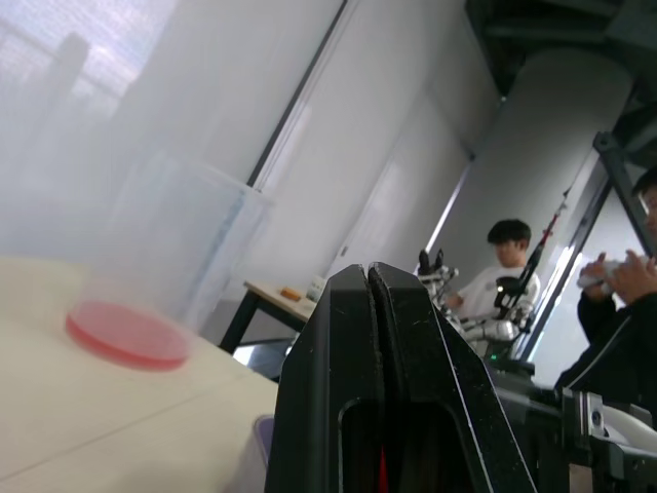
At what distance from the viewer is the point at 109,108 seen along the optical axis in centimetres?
83.5

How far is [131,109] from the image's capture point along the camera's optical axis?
0.873m

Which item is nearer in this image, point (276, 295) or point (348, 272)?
point (348, 272)

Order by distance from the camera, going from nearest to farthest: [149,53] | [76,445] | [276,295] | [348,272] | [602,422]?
[348,272] < [602,422] < [76,445] < [149,53] < [276,295]

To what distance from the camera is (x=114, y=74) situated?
0.826m

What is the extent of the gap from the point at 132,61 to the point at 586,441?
3.253 feet

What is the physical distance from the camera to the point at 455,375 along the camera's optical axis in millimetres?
61

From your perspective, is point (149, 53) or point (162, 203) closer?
point (162, 203)

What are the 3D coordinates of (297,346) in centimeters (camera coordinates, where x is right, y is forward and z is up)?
(-0.6, 7.1, -1.7)

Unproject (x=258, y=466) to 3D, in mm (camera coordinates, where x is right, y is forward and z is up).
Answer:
(-53, 286, -152)

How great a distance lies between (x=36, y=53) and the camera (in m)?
0.684

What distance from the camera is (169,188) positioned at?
0.467 meters

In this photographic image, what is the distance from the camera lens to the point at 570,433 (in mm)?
140

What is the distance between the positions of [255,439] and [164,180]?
0.306 meters

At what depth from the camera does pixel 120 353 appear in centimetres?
48.0

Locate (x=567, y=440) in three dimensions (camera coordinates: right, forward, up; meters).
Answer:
(0.081, 0.140, -0.065)

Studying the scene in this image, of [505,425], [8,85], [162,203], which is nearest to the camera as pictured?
[505,425]

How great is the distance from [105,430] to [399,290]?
14.85 inches

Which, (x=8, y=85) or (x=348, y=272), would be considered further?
(x=8, y=85)

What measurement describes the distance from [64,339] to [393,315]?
0.521m

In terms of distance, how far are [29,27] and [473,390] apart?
2.961ft

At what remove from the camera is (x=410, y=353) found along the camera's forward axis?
0.206 ft
